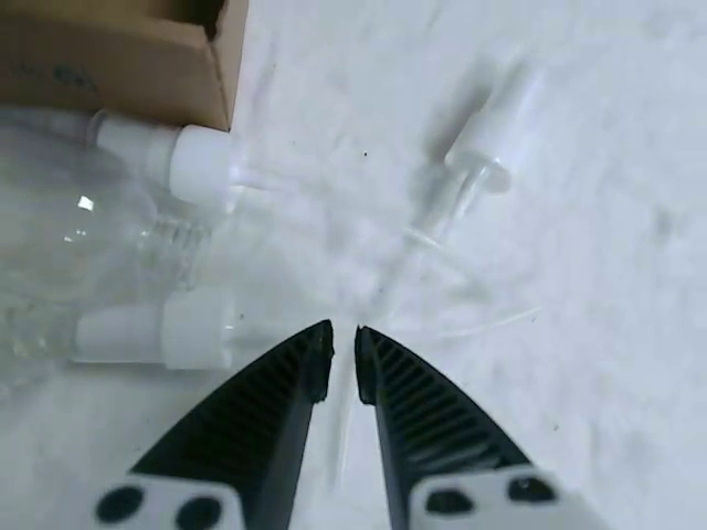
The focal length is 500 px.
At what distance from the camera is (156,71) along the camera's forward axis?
119mm

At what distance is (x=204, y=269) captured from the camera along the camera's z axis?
153 millimetres

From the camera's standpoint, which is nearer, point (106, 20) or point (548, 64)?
point (106, 20)

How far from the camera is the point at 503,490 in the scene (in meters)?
0.077

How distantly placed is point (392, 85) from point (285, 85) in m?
0.037

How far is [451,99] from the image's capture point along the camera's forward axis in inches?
6.84

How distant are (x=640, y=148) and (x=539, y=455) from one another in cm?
11.4

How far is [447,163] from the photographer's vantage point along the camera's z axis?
0.528 feet

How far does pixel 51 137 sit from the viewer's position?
0.464 feet

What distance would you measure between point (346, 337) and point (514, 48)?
0.121m

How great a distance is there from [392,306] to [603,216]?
3.21 inches

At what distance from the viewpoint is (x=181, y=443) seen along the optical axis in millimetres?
88

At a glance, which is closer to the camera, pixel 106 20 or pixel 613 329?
pixel 106 20

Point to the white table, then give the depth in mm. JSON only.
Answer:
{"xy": [595, 363], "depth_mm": 165}

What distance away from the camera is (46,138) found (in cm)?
14.1

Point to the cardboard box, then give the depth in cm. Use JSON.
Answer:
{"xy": [120, 54], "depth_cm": 11.3}

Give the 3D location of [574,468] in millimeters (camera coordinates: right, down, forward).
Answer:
(66, 64, 156)

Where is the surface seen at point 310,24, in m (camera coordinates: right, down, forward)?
(-0.018, -0.081, 0.169)
